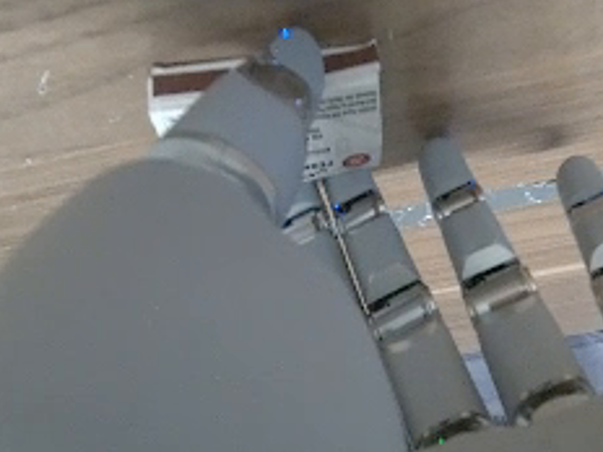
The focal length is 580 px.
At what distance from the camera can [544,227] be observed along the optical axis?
23.0cm

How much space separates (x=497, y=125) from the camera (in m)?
0.171

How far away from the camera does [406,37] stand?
0.140 metres

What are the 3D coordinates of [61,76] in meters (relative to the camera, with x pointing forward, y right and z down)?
(0.146, -0.054, -0.031)

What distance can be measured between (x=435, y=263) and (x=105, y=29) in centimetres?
16.3

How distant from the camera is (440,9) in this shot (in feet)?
0.440

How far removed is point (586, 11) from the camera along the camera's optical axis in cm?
13.6

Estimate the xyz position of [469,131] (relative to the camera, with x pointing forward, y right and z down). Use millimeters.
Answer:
(172, 51, -26)

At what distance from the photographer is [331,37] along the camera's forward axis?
0.139 meters

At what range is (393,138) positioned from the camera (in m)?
0.172

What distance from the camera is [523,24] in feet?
0.455

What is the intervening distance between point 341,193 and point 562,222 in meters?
0.125

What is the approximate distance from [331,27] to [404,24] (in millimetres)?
17

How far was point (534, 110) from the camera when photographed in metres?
0.166

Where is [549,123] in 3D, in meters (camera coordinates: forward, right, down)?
(0.171, 0.077, -0.029)
